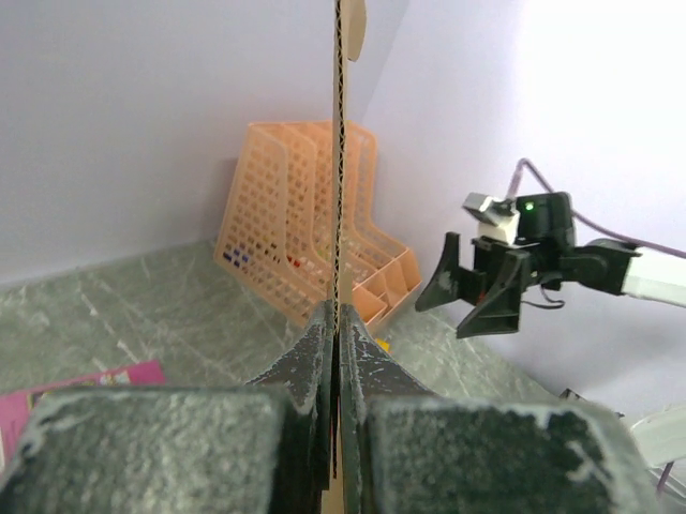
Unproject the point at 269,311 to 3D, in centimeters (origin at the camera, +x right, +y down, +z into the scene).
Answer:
(-12.7, 9.0, 73.8)

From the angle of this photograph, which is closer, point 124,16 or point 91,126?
point 124,16

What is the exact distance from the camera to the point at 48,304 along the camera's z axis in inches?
22.85

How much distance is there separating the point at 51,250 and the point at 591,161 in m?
0.917

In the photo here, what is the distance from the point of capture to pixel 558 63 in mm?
759

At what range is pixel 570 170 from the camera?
0.786 metres

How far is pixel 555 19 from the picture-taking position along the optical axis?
2.451ft

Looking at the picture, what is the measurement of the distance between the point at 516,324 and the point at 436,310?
432mm

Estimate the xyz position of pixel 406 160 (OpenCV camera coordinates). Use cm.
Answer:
(14.9, -23.0, 96.7)

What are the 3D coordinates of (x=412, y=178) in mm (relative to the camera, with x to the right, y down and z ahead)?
(162, -189, 971)

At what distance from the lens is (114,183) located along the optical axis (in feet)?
2.078

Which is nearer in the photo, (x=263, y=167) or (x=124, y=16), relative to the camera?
(x=124, y=16)

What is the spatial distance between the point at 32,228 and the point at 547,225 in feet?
2.322

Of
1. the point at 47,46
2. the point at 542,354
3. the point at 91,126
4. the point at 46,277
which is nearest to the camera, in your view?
the point at 47,46

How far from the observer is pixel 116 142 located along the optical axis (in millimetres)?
596

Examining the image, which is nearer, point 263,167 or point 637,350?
point 263,167

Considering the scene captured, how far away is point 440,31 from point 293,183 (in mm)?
459

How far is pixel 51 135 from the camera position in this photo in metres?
0.526

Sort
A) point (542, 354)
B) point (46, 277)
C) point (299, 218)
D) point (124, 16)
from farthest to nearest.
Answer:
point (542, 354)
point (299, 218)
point (46, 277)
point (124, 16)

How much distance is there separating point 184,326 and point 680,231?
0.839 metres

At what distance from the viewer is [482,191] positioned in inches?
34.97

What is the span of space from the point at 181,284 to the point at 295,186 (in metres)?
0.259

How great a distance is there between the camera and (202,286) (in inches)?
28.63
